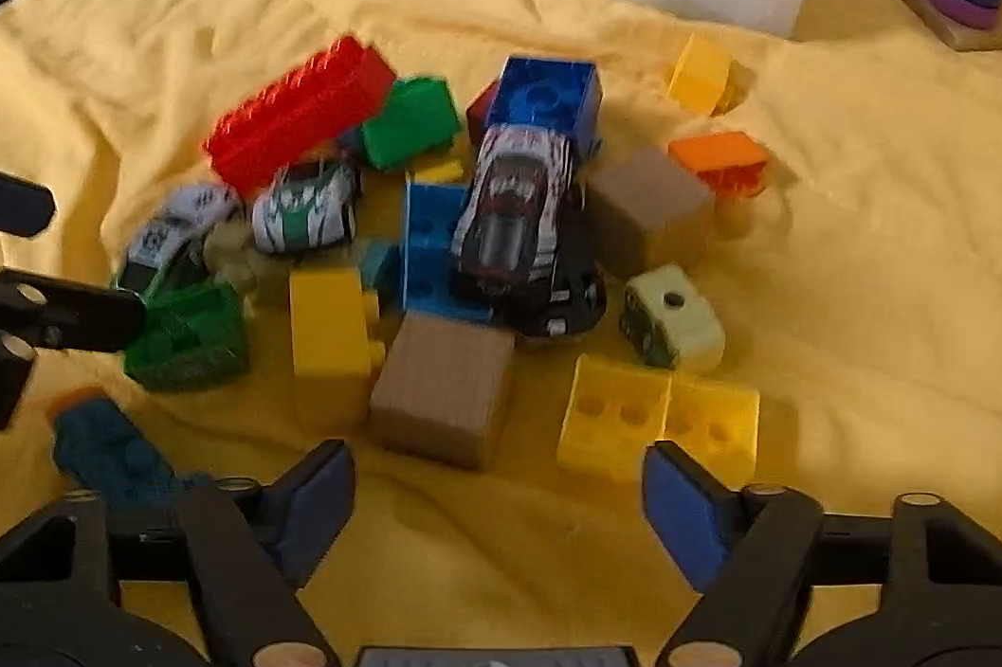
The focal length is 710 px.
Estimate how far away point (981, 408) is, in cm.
18.4
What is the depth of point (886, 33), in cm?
30.6
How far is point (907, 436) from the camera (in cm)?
18.1
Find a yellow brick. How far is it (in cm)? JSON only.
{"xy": [702, 73], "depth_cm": 25.2}
